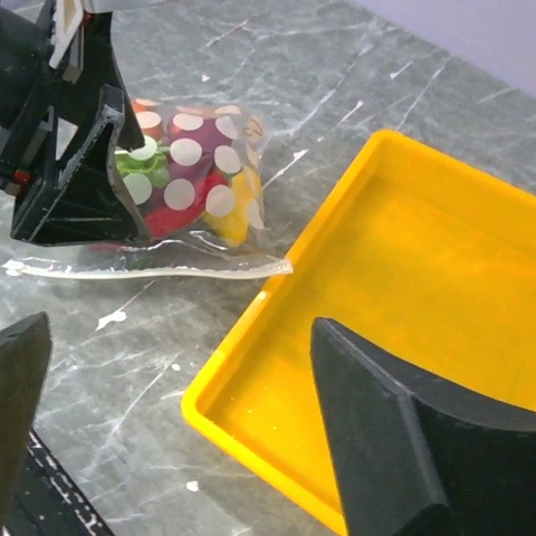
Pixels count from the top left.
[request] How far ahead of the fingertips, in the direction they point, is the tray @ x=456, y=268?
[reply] 0.242 meters in the pointing direction.
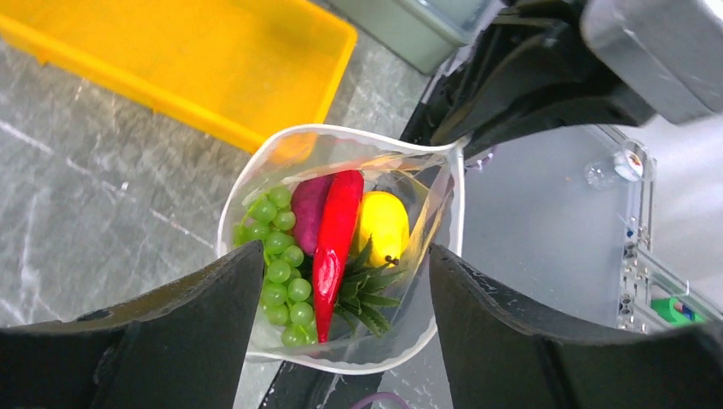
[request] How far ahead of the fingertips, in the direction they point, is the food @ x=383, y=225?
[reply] 0.108 meters in the pointing direction.
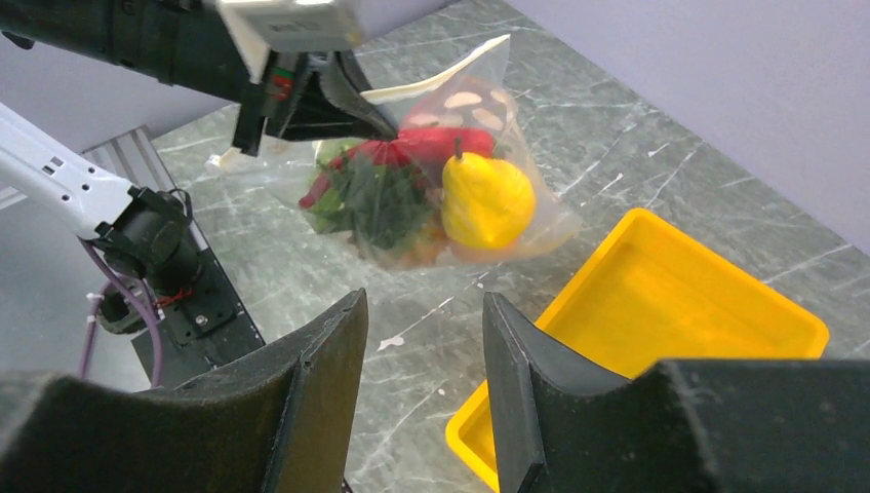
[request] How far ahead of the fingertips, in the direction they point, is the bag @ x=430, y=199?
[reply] 0.161 meters in the pointing direction.
